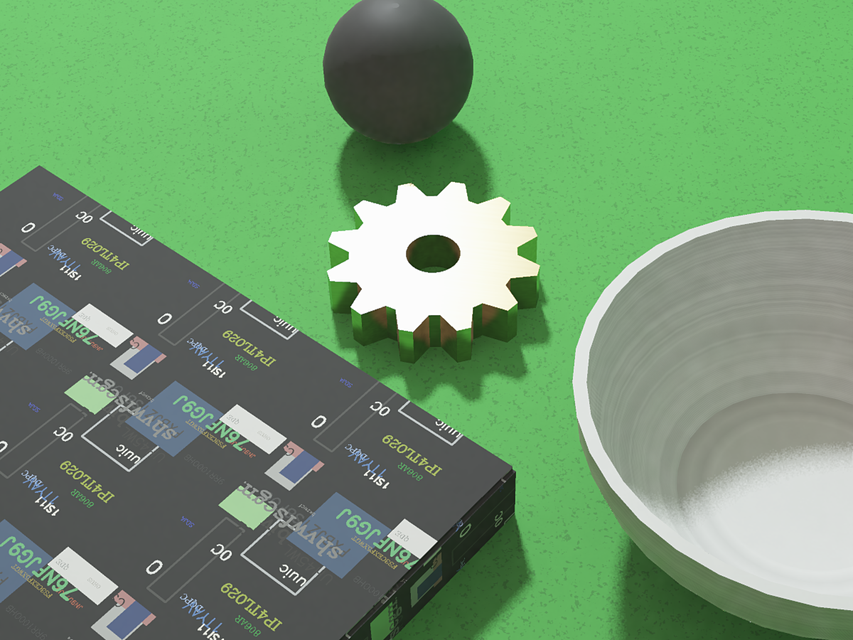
Straight-line distance, the gear @ (439, 300) to the point at (726, 45)? Tell me briefly.
=> Roughly 0.148m.
Straight-line distance, the ball @ (398, 69) to the point at (716, 330)? Tell me briefly.
=> Roughly 0.114m.
Straight-line distance, the point at (239, 274) to the point at (70, 563)? Tell me briefly.
=> Roughly 0.108m.
Straight-line distance, the point at (662, 557) to the point at (431, 87)? Tell me briefly.
=> Roughly 0.165m.
Compared with the point at (239, 274), is the point at (70, 563) farther from the camera? Reply YES or NO.
=> NO
Tell me the distance from the camera to the ball @ (398, 69). Tell me briefly.
=> Roughly 0.426m from the viewpoint.
